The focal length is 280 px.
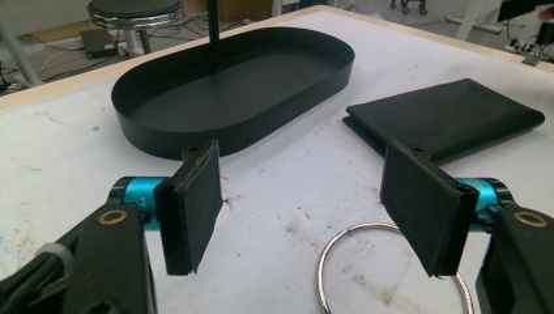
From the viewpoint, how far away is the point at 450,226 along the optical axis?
7.4cm

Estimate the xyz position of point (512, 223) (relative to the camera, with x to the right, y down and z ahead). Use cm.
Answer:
(5.5, 1.5, 6.5)

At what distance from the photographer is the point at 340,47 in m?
0.38

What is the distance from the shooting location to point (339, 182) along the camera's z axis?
22.8cm

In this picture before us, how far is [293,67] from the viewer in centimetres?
38.5

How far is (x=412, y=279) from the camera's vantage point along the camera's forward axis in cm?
17.1

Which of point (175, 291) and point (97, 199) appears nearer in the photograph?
point (175, 291)

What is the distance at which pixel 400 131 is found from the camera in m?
0.26

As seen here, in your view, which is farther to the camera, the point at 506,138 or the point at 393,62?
the point at 393,62

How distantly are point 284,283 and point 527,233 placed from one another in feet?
0.42

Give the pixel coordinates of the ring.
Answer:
(328, 247)

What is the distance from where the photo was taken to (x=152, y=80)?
31.5 centimetres

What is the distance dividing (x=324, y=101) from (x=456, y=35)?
2.63 meters

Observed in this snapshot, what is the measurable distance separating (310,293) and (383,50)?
412 mm

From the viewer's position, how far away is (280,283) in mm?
165

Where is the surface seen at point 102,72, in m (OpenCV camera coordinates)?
(-0.231, -0.111, 0.372)

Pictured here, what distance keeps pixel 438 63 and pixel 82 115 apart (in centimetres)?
46.9

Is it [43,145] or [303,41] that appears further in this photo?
[303,41]
